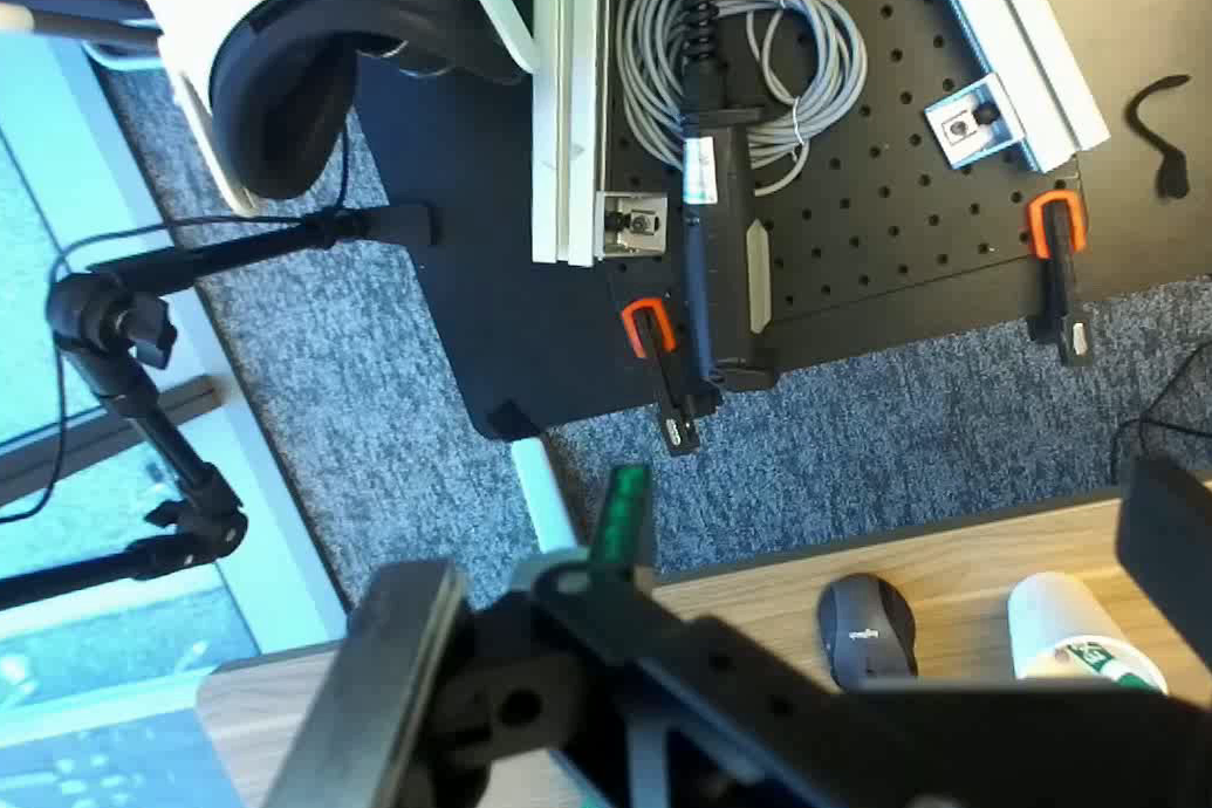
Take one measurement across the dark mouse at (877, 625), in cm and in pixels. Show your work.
Physical size ≈ 6.8 cm
Edge pixels: (821, 639), (912, 618)
Size in the image = √((912 − 821)² + (639 − 618)²) = 93 px
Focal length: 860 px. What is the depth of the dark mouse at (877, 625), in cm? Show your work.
Depth = focal length × physical size / size in the image = 860 × 6.8 / 93 = 62.9 cm
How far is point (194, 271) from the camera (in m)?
0.441
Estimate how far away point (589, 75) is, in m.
0.512
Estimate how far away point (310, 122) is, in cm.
47.8
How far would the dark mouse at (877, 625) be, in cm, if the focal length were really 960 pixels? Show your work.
Depth = focal length × physical size / size in the image = 960 × 6.8 / 93 = 70.2 cm
